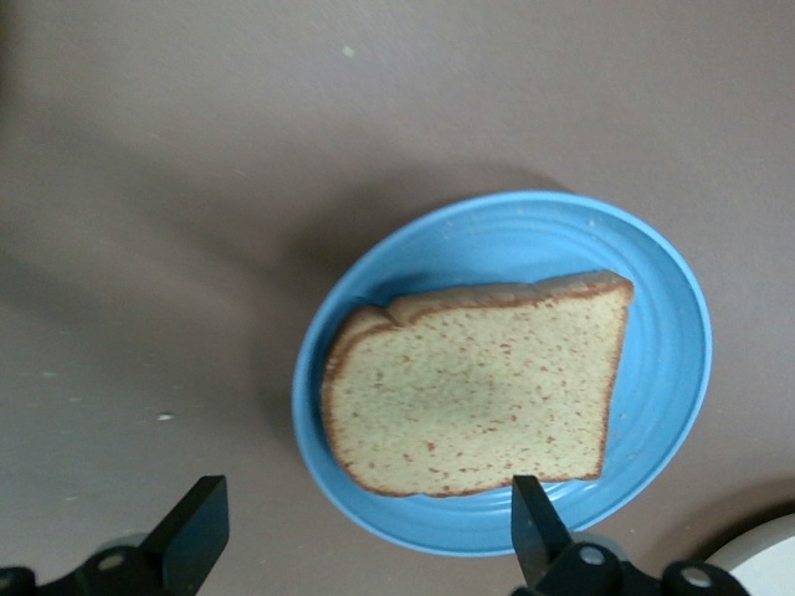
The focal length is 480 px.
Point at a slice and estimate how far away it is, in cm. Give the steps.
Location: (460, 390)
Edges: (323, 406), (615, 374)
Size in the image = √((615 − 323)² + (406 − 374)²) = 294 px
Real size ≈ 13.7 cm
Depth = focal length × real size / size in the image = 480 × 13.7 / 294 = 22.4 cm
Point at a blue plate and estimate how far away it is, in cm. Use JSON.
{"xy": [512, 236], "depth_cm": 20.9}
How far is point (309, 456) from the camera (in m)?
0.22
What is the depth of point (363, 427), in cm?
22.2
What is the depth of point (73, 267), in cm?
20.3
